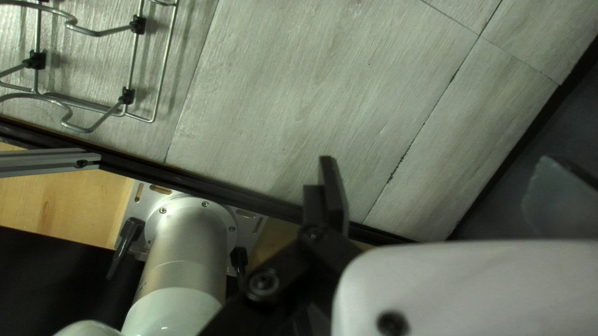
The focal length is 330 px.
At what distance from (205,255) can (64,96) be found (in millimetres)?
237

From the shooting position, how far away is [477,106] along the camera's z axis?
1.540ft

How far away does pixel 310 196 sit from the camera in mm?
134

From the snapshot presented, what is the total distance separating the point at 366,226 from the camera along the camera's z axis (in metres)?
0.534

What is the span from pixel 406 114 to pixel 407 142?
42 mm

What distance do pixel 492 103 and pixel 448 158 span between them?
0.094m

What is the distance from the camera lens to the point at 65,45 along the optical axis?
356 mm

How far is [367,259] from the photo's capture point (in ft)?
0.272

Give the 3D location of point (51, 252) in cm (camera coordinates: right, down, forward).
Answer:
(-32.5, 11.4, 45.1)

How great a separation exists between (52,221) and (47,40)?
0.766 ft

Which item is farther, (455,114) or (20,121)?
(455,114)

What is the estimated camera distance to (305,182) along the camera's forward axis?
1.575 ft

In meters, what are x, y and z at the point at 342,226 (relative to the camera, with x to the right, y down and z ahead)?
(0.016, 0.021, 0.116)

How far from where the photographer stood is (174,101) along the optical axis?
400mm

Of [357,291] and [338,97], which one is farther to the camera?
[338,97]

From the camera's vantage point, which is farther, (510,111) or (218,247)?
(510,111)

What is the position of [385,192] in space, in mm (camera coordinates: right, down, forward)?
(137, 39, 510)

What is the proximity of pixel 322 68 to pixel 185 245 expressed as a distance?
0.857ft

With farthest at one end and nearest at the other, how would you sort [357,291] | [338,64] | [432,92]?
[432,92] → [338,64] → [357,291]

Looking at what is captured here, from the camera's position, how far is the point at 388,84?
1.423 ft

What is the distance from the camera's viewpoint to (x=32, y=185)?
0.421 metres

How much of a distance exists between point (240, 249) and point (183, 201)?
4.76 inches

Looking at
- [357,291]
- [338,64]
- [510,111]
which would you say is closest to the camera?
[357,291]
